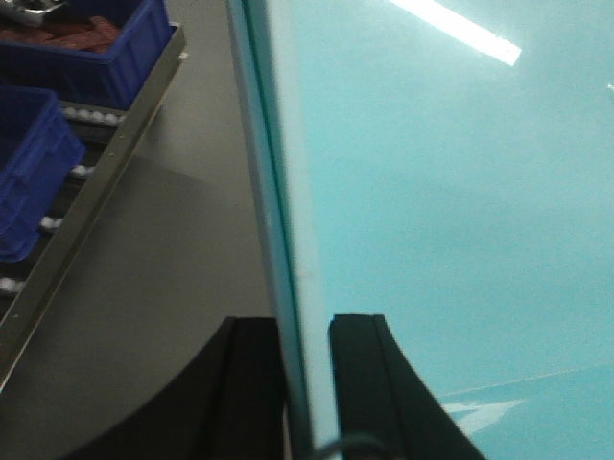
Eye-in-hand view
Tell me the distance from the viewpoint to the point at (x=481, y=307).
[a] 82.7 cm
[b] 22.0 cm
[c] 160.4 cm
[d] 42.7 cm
b
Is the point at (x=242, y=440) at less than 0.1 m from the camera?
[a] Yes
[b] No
a
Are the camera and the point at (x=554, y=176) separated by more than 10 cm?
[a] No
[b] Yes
b
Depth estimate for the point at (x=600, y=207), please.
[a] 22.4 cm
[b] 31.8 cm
a
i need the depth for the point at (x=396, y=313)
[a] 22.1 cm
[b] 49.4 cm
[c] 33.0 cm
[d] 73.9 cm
a
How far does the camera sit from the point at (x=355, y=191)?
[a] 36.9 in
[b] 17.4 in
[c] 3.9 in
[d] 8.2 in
d
